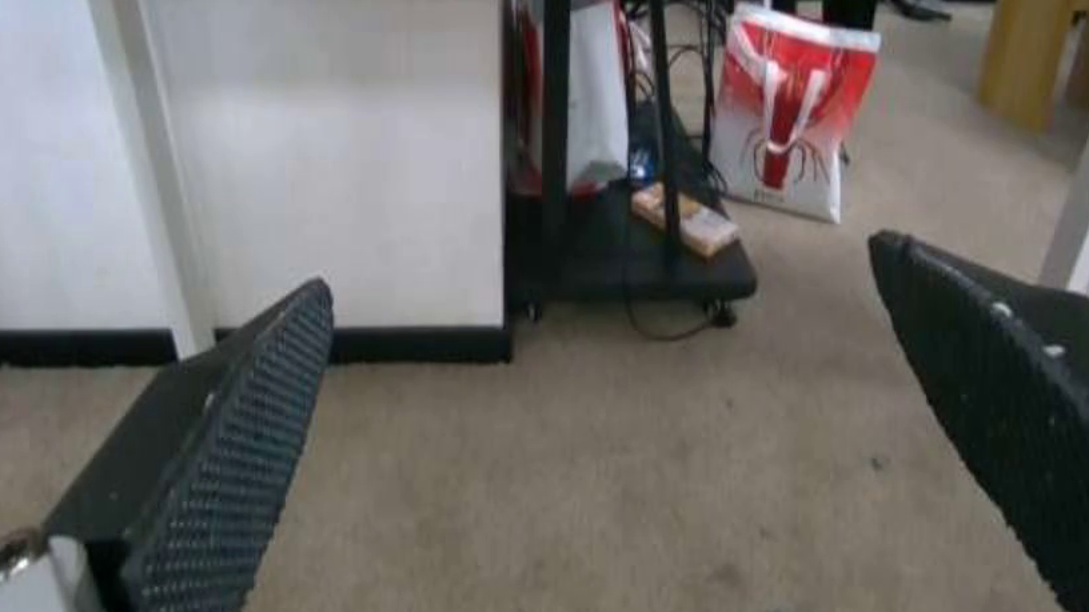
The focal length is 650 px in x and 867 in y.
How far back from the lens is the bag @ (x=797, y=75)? Around 129.6 centimeters.
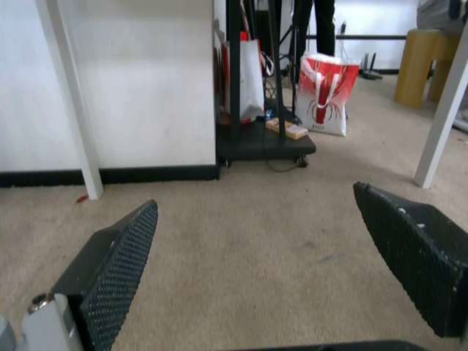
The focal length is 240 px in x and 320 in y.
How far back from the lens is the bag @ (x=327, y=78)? Around 121.9 centimeters.
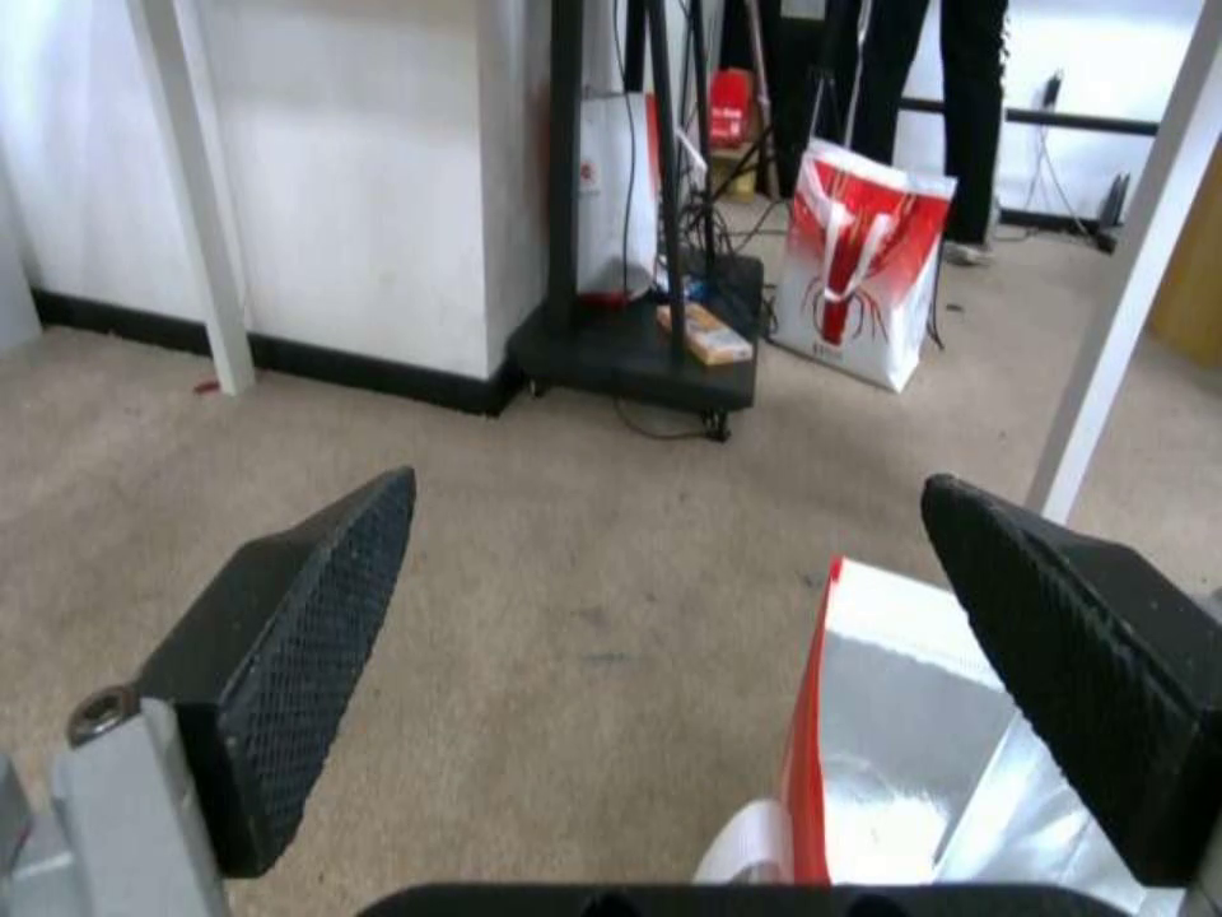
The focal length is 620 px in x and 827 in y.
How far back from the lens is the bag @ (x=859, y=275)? Around 116.7 centimeters.
